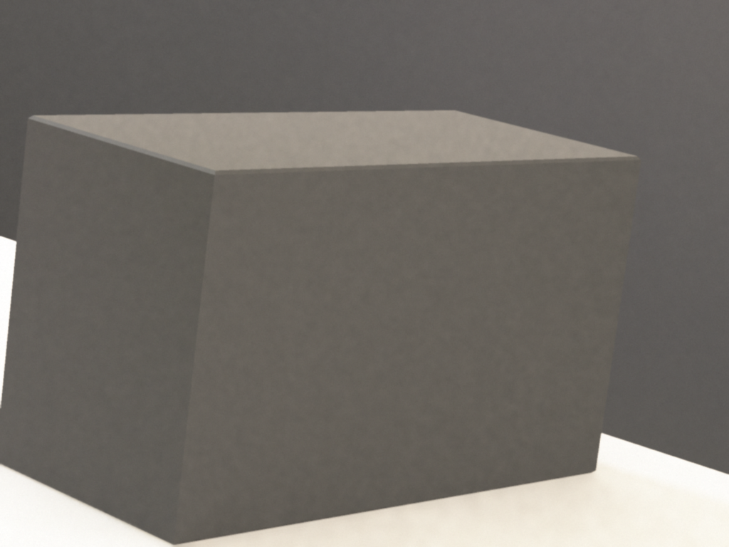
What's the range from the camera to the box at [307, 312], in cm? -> 55.8 cm.
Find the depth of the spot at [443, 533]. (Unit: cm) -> 57.9 cm.
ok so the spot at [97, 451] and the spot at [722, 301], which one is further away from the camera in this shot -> The spot at [722, 301].
